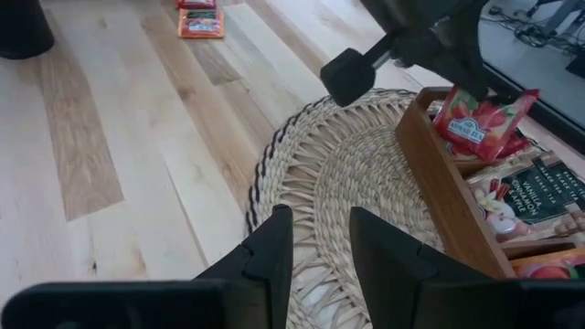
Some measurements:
**Next target the sachet at x=481, y=113: what gripper-frame move gets the fingertips there?
a. right: 6 inches; up: 0 inches; forward: 7 inches b. left: 6 inches; up: 0 inches; forward: 7 inches**
a

